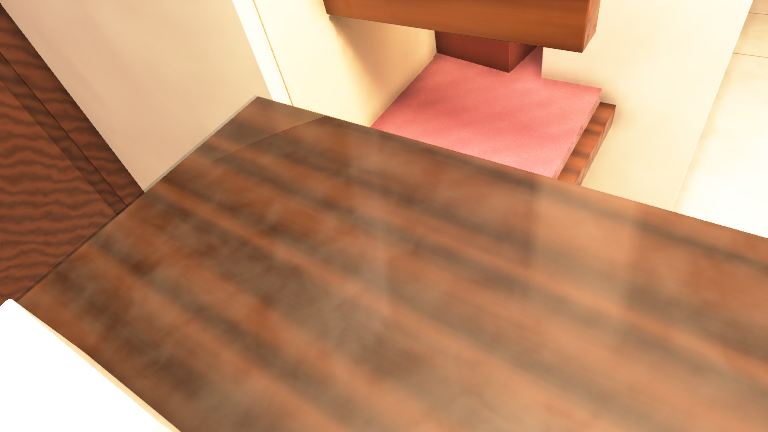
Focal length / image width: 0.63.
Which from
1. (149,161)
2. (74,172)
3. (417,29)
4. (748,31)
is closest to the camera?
(417,29)

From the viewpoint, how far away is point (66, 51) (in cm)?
105.5

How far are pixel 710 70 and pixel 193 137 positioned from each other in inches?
37.34

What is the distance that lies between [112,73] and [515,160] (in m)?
0.821

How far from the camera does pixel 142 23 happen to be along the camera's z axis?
2.604 feet

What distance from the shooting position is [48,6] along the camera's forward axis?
94.5 cm

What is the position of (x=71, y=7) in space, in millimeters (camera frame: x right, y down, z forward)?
(-570, -380, 894)

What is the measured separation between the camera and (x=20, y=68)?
3.850 ft

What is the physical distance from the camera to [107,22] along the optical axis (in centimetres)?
85.8

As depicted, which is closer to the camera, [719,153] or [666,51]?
[666,51]

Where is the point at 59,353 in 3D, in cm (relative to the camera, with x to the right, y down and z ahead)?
(-21.2, 9.0, 32.0)

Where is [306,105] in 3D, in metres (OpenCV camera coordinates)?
(-0.126, -0.180, 0.799)

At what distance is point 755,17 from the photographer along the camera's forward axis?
188.2 centimetres

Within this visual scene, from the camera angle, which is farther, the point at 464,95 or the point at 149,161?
the point at 149,161

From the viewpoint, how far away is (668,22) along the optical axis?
78.5 cm

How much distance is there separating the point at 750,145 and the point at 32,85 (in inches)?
77.90

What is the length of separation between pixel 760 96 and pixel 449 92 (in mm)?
1247

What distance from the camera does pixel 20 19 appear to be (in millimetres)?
1071

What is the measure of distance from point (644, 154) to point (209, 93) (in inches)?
32.81

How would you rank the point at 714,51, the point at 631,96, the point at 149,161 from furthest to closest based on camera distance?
the point at 149,161 → the point at 631,96 → the point at 714,51

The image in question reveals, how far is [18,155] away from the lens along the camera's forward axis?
4.027 ft

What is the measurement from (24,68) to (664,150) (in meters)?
1.444

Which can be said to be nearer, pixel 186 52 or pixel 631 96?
pixel 186 52
